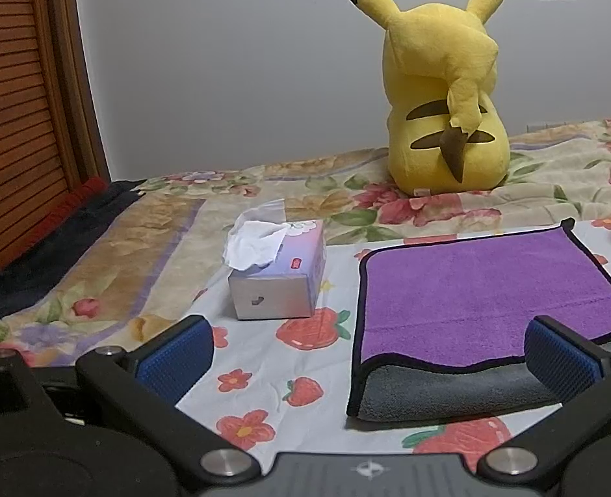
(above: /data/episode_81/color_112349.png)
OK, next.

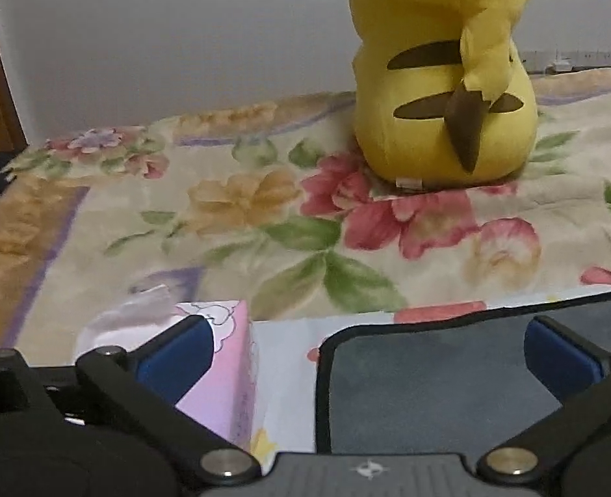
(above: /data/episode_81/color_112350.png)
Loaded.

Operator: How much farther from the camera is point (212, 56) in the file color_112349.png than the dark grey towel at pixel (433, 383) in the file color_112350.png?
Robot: 146.5 cm
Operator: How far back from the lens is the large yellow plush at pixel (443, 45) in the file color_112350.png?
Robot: 47.8 cm
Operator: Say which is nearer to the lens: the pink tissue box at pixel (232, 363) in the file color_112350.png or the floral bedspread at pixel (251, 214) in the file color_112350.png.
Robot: the pink tissue box
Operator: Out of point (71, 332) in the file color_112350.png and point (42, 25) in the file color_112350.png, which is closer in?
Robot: point (71, 332) in the file color_112350.png
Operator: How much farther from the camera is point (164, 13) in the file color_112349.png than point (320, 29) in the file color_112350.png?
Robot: 32.3 cm
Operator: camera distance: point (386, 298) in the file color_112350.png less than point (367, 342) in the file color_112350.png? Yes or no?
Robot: no
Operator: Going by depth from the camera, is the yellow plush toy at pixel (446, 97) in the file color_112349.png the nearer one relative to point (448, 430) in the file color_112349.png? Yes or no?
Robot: no
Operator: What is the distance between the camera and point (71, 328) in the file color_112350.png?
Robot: 43.0 cm
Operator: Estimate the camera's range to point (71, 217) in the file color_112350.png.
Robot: 58.0 cm
